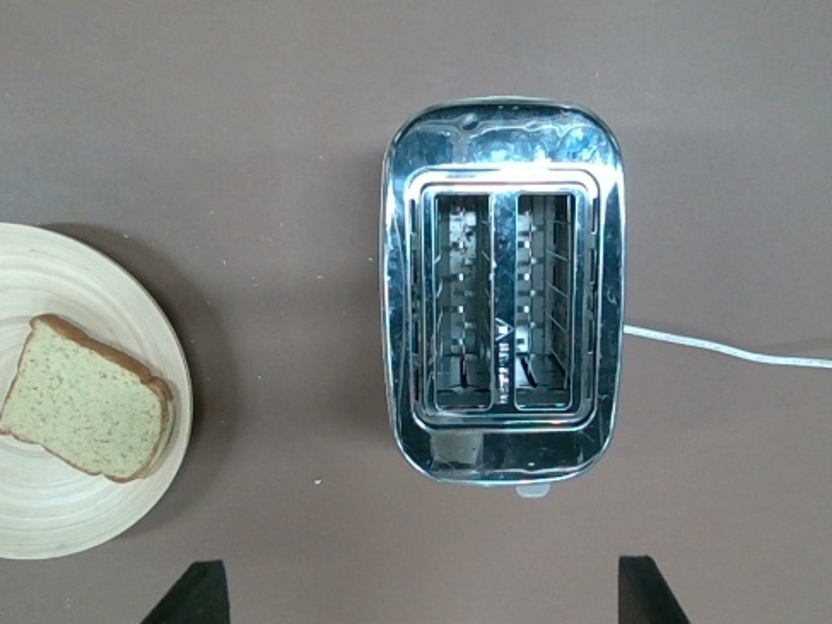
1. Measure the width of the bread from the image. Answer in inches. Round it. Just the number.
6
